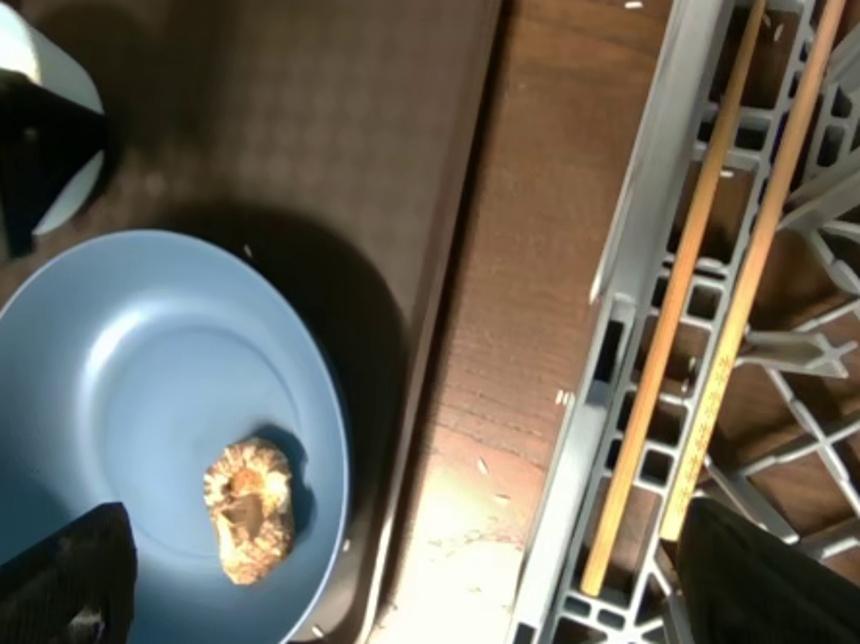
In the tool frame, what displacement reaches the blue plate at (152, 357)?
left: 13.4 centimetres, down: 7.8 centimetres, forward: 21.3 centimetres

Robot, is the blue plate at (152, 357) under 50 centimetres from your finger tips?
yes

